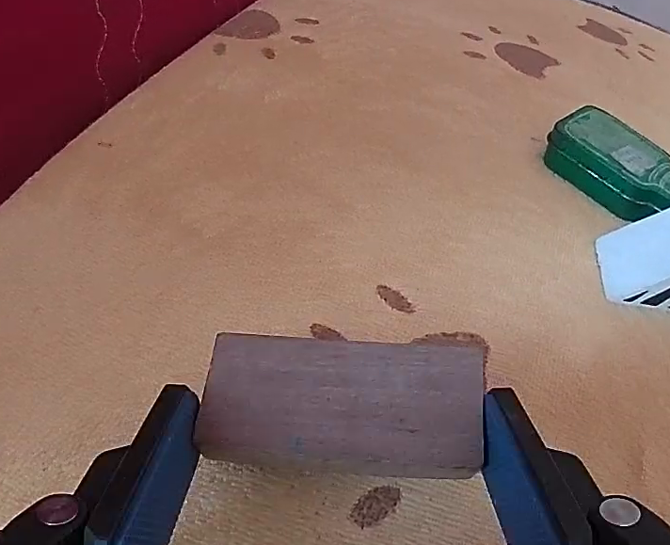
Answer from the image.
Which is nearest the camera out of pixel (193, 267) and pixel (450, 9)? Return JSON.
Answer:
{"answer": "pixel (193, 267)"}
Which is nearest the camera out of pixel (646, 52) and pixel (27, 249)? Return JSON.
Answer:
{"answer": "pixel (27, 249)"}
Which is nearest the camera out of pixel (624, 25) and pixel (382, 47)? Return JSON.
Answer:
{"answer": "pixel (382, 47)"}
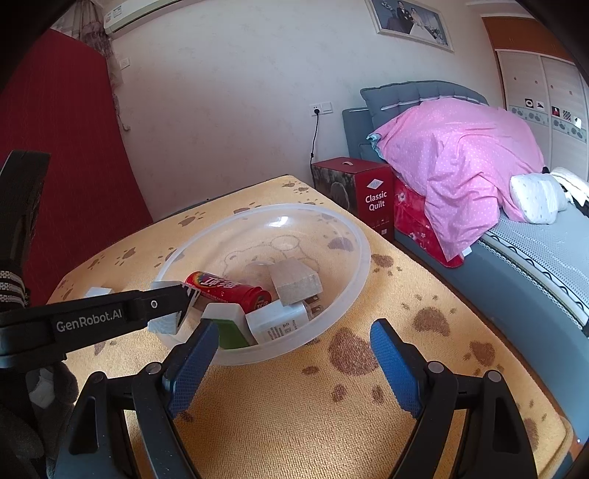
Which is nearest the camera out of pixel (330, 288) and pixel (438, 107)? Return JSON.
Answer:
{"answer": "pixel (330, 288)"}
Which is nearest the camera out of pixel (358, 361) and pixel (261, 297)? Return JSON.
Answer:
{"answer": "pixel (358, 361)"}
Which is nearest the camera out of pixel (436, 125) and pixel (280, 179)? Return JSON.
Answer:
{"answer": "pixel (280, 179)"}
